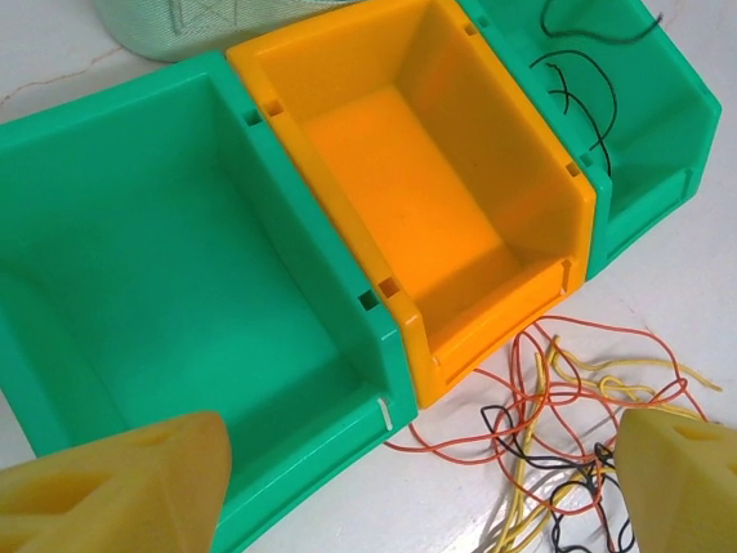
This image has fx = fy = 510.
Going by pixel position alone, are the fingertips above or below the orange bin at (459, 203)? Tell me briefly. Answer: The fingertips appear below the orange bin at (459, 203) in the image.
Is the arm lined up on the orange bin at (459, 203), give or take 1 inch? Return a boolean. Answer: false
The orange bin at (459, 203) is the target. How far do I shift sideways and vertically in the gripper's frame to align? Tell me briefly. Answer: Shift 0.025 metres right and 0.038 metres down.
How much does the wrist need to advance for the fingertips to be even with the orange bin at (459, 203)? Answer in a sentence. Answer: In the gripper's forward direction, the gap from the tips to the orange bin at (459, 203) measures 0.222 metres.
